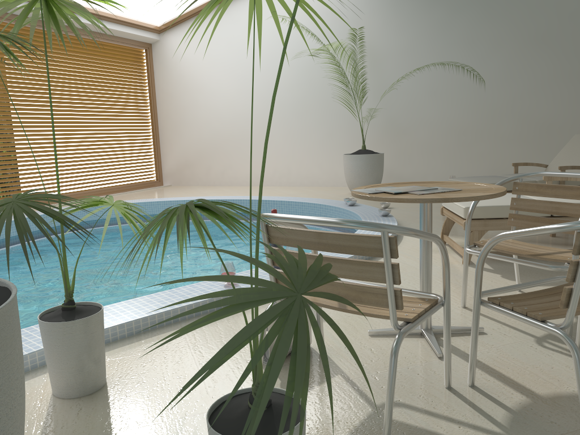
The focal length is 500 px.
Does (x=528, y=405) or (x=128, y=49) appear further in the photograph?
(x=128, y=49)

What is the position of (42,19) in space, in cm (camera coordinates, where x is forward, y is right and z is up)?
(210, -104, 83)

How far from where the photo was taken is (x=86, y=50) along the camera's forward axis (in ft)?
30.8

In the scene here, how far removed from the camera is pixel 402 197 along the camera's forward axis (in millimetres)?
2096

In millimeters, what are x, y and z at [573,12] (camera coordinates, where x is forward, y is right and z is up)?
(7371, 4160, 3013)

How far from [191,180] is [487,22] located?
637 centimetres

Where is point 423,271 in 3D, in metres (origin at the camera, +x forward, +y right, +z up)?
(2.41, 0.64, -0.26)

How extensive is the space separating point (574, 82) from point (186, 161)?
7261 millimetres

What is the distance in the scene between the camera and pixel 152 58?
1062 centimetres

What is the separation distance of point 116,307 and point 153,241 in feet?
5.13

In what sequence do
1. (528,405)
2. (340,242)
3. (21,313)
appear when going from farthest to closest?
1. (21,313)
2. (528,405)
3. (340,242)

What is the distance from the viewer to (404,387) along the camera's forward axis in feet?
6.47

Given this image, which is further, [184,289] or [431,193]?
[184,289]

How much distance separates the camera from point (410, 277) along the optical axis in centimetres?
344

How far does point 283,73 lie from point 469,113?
3453 mm

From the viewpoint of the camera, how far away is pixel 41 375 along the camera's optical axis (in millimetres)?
2203

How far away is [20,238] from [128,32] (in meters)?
9.14

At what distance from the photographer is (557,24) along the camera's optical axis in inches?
295

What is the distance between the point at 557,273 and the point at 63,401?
3064 mm

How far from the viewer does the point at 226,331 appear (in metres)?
2.62

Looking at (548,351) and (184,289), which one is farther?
(184,289)

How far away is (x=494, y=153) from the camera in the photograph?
26.7 ft

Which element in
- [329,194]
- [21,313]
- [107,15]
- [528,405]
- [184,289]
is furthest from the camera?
[107,15]
